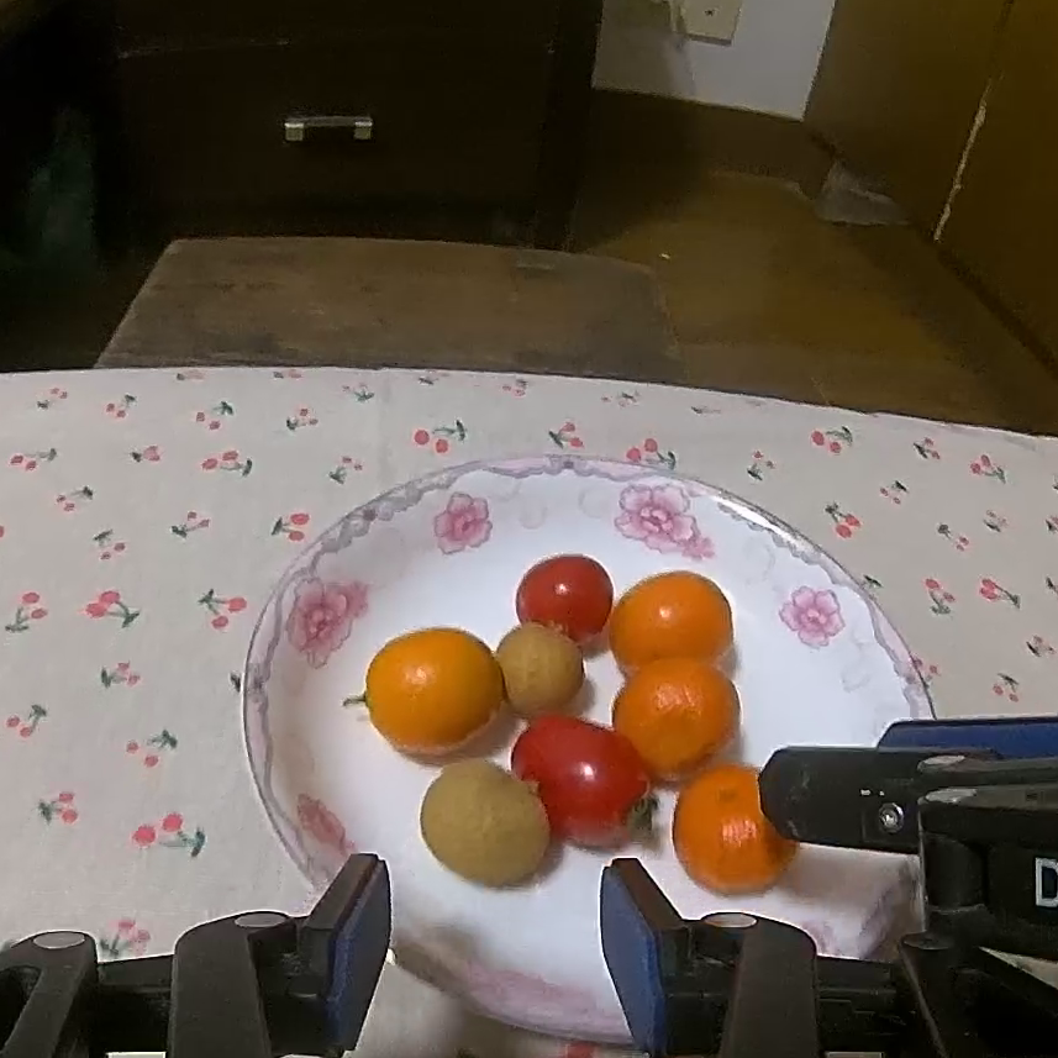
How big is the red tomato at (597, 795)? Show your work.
Physical size ≈ 3.8 cm
Endpoints: (545, 716), (627, 840)
Size in the image = √((627 - 545)² + (840 - 716)²) = 149 px
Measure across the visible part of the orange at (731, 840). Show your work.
Physical size ≈ 3.2 cm
Endpoints: (696, 778), (758, 889)
Size in the image = √((758 - 696)² + (889 - 778)²) = 127 px
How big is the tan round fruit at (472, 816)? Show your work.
Physical size ≈ 3.2 cm
Endpoints: (429, 790), (542, 858)
Size in the image = √((542 - 429)² + (858 - 790)²) = 132 px
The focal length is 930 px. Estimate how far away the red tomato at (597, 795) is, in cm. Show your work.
Distance from the camera = focal length · physical size / size in the image = 930 · 3.8 / 149 = 23.7 cm
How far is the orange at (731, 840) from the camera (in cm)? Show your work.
Distance from the camera = focal length · physical size / size in the image = 930 · 3.2 / 127 = 23.4 cm
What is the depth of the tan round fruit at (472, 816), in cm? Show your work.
Distance from the camera = focal length · physical size / size in the image = 930 · 3.2 / 132 = 22.5 cm
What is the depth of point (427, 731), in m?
0.237
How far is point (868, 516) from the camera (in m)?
0.350
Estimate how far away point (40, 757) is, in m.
0.243
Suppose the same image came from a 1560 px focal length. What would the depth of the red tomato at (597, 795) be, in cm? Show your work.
Distance from the camera = focal length · physical size / size in the image = 1560 · 3.8 / 149 = 39.8 cm
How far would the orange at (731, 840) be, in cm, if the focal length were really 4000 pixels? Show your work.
Distance from the camera = focal length · physical size / size in the image = 4000 · 3.2 / 127 = 100.8 cm
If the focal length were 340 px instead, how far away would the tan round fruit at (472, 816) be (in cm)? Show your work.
Distance from the camera = focal length · physical size / size in the image = 340 · 3.2 / 132 = 8.2 cm
